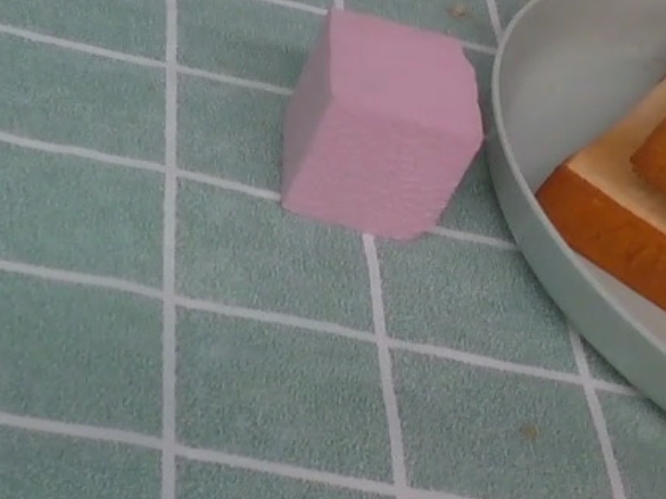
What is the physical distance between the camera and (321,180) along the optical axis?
337 millimetres

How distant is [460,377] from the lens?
0.334 meters

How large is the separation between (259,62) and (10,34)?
7.2 centimetres

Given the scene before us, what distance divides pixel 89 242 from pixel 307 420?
64 millimetres

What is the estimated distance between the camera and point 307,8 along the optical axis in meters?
0.431

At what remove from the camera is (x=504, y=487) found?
0.314 m

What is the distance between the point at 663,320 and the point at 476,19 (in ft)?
0.457

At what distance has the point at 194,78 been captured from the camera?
0.384 m

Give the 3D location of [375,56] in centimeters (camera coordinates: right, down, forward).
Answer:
(0.9, -4.4, 33.6)

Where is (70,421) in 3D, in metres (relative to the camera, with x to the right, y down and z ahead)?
(-0.052, 0.034, 0.281)

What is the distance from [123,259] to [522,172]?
0.120 meters

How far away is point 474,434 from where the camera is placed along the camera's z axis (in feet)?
1.055

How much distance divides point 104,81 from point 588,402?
142 mm

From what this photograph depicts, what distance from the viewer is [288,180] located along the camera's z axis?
34.6cm

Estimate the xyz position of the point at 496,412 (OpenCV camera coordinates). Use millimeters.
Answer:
(36, 36, 329)

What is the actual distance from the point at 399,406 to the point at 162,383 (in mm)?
54

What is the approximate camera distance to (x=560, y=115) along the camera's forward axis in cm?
42.2

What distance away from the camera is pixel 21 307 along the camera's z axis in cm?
29.8
